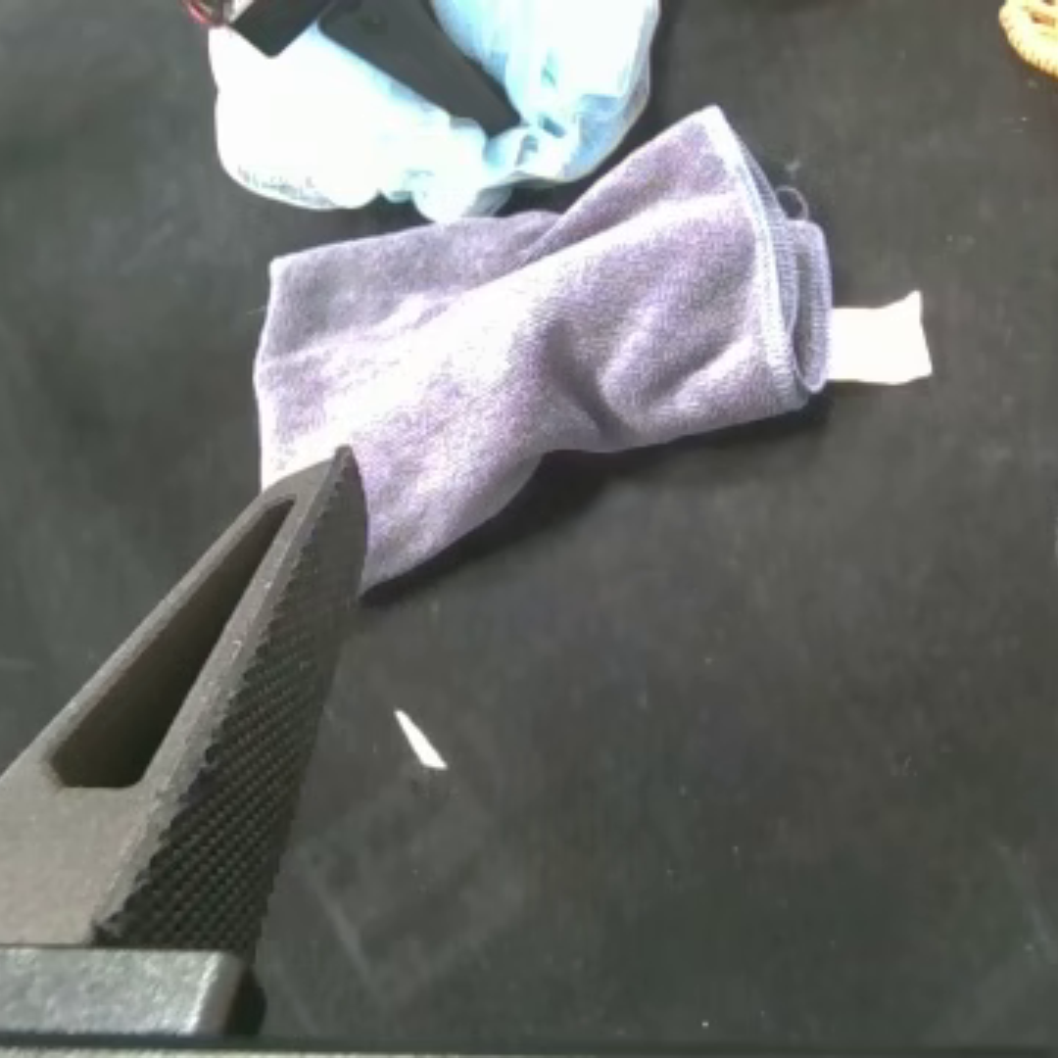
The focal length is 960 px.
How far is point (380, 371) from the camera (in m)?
0.270
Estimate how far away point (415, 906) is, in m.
0.241
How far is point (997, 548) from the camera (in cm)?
23.9
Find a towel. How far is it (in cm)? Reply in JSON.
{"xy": [559, 336], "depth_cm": 25.2}
